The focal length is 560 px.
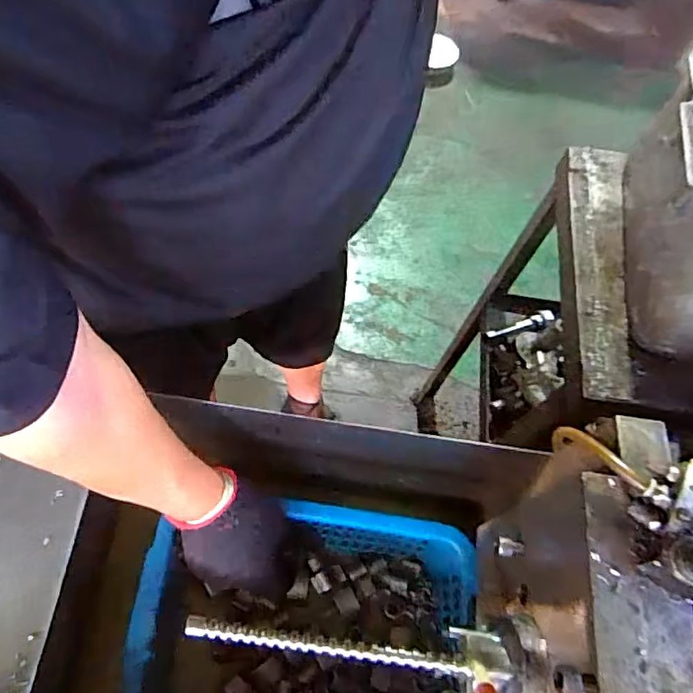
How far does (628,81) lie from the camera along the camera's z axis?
217.1 centimetres

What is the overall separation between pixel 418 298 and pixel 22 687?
129.8 cm

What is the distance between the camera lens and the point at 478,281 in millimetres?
1643

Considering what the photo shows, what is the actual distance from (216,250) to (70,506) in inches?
11.30

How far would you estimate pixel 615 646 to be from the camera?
32.5 cm

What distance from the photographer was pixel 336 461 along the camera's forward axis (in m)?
0.578

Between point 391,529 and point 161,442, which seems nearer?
point 161,442

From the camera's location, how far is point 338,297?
0.883m

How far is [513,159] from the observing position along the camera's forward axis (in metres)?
2.265

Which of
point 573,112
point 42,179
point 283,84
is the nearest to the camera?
point 42,179

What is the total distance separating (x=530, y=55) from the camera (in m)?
2.253

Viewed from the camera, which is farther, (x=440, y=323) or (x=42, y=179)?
(x=440, y=323)

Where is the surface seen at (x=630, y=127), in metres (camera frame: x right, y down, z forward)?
(0.982, -0.754, 2.166)

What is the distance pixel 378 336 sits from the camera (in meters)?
1.456

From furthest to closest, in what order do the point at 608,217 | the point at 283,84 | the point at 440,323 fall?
the point at 440,323, the point at 608,217, the point at 283,84

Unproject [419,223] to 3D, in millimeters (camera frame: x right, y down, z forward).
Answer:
(202, -347, 1684)

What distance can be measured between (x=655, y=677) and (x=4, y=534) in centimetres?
50.8

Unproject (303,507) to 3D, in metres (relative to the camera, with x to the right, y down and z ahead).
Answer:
(-0.046, 0.171, 0.576)

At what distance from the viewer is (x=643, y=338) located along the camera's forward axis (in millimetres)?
617

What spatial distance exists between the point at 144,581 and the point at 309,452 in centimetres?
20.8

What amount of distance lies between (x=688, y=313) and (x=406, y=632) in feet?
1.364

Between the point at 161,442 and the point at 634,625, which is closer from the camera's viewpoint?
the point at 634,625

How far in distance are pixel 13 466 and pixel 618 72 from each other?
7.725ft
